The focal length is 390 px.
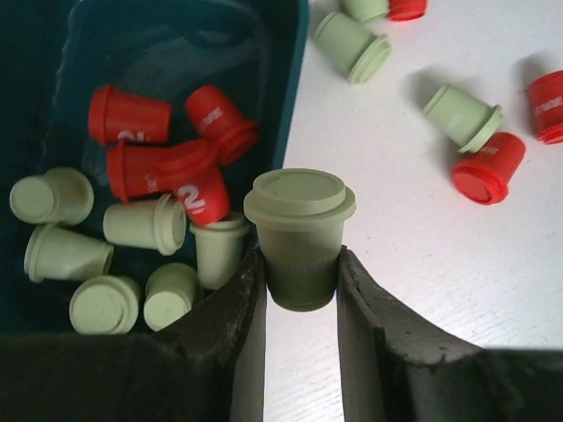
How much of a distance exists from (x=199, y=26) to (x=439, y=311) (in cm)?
25.1

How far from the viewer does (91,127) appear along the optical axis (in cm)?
22.1

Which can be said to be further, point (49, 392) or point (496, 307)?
point (496, 307)

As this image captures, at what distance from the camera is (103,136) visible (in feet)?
0.728

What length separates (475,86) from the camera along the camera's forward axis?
0.883 ft

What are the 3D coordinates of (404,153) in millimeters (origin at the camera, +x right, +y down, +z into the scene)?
(84, -39, 266)

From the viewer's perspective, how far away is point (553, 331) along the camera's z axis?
0.914ft

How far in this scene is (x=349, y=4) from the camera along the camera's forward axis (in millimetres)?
245

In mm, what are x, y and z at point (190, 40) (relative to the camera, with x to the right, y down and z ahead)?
(-59, -111, 249)

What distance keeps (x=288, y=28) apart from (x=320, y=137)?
0.239 feet

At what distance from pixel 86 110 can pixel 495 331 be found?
31.5cm

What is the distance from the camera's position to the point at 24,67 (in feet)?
0.713

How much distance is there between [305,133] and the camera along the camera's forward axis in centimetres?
26.1

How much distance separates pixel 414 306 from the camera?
0.270 meters

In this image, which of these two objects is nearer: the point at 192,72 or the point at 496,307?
the point at 192,72

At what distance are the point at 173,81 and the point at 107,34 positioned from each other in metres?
0.052

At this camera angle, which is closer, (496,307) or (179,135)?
(179,135)

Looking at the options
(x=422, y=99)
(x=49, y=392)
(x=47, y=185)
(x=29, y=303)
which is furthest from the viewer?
(x=422, y=99)

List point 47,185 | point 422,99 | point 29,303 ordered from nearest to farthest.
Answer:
1. point 47,185
2. point 29,303
3. point 422,99

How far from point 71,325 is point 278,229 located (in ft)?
0.592

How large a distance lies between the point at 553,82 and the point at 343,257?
0.730ft

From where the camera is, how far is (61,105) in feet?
0.801

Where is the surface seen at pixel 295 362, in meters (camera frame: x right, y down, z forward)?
(0.009, 0.102, 0.265)
